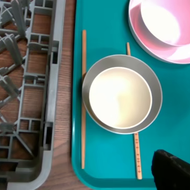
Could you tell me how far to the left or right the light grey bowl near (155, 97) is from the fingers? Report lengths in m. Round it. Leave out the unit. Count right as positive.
0.13

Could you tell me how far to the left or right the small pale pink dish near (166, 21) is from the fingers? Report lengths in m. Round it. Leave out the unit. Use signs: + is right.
0.19

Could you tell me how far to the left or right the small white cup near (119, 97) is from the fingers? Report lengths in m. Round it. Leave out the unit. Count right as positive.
0.06

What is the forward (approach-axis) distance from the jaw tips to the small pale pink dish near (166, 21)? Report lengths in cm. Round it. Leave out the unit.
31

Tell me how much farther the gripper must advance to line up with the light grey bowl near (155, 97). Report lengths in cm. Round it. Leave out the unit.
16

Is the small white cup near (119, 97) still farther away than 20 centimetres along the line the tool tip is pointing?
No.

